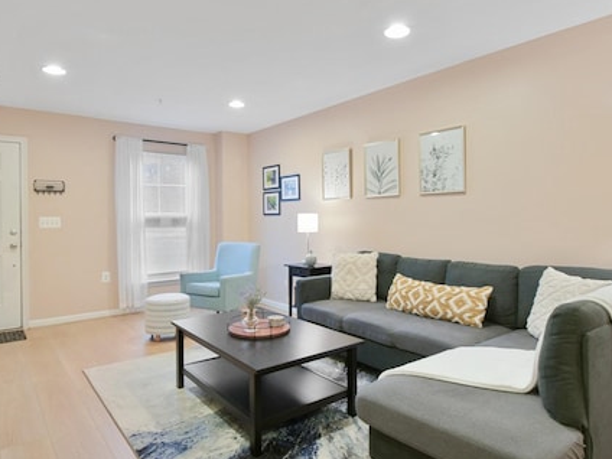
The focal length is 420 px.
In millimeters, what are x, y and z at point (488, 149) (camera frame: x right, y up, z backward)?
(1396, 617, -3192)

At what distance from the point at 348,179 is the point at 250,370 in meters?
2.67

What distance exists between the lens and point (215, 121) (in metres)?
5.22

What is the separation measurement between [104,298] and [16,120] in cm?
220

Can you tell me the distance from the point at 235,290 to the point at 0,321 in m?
2.48

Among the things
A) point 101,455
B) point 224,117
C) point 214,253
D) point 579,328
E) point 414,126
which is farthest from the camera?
point 214,253

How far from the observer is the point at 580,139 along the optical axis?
2.70m

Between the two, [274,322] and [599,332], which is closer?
[599,332]

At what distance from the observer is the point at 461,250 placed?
3.41 meters

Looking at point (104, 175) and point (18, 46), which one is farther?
point (104, 175)

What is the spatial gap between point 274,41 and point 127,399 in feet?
8.57

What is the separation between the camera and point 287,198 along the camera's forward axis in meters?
5.23

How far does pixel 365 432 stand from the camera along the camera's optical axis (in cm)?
236

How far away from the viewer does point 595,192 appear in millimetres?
2651

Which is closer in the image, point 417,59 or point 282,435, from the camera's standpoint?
point 282,435

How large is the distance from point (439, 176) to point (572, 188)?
1.00 meters

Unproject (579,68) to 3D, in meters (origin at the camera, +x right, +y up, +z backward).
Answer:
(1.77, 1.04, -2.68)

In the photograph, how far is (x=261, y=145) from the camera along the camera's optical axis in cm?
568

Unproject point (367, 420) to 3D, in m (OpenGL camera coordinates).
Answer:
(0.26, -0.83, -1.84)

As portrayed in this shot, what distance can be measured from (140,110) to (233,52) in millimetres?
2079

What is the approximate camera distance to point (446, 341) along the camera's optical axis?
2.59 meters

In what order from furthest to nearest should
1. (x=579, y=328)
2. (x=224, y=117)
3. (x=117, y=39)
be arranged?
(x=224, y=117) > (x=117, y=39) > (x=579, y=328)

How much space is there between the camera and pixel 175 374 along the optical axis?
126 inches
